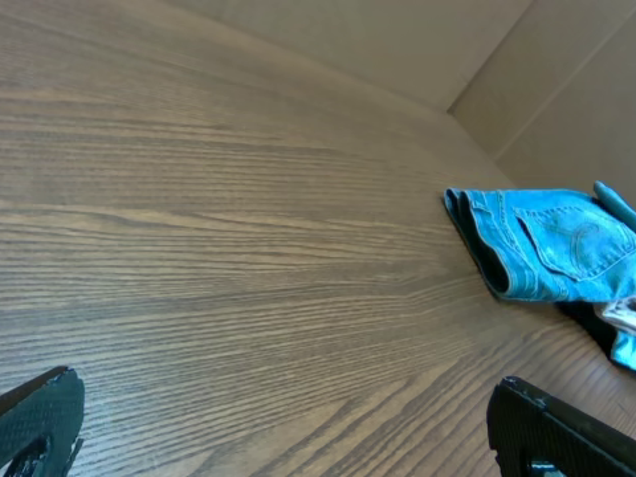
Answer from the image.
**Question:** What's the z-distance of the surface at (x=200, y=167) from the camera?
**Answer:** 35.7 centimeters

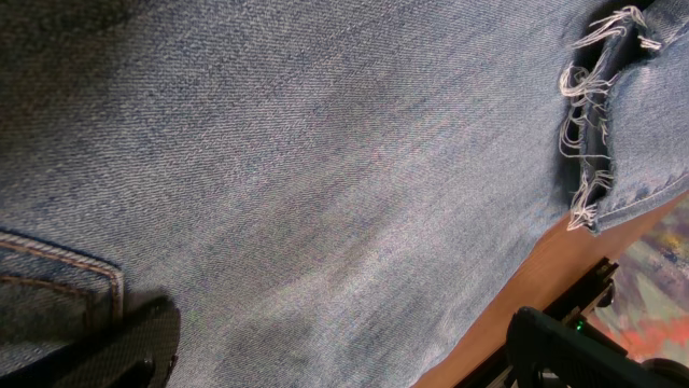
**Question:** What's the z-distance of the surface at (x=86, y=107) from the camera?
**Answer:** 6.5 centimeters

